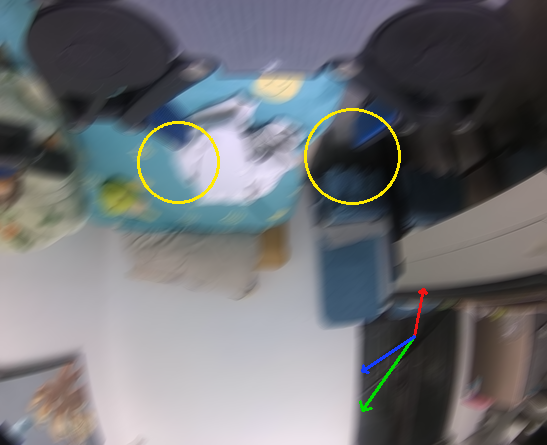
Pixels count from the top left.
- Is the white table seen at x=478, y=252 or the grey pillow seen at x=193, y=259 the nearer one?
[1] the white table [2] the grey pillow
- [1] the white table
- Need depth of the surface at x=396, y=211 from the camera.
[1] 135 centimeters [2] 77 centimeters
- [2] 77 centimeters
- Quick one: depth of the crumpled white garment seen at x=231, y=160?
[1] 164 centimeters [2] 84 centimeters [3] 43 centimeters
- [3] 43 centimeters
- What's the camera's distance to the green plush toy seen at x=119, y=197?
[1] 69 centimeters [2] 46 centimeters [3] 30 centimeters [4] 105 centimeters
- [1] 69 centimeters
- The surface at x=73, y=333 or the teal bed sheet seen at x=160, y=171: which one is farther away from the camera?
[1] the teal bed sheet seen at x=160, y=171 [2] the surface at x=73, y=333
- [2] the surface at x=73, y=333
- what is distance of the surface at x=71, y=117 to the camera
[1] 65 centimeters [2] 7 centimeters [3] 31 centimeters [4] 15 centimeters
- [2] 7 centimeters
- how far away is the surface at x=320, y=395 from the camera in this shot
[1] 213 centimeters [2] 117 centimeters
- [2] 117 centimeters
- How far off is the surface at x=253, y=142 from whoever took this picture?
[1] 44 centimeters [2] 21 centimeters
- [1] 44 centimeters
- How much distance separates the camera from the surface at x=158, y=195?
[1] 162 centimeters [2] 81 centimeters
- [2] 81 centimeters
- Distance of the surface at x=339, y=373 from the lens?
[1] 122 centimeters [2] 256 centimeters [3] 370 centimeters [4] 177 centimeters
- [1] 122 centimeters
